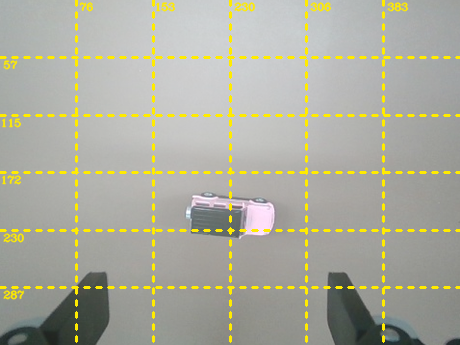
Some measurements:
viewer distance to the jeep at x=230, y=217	53.5 cm.
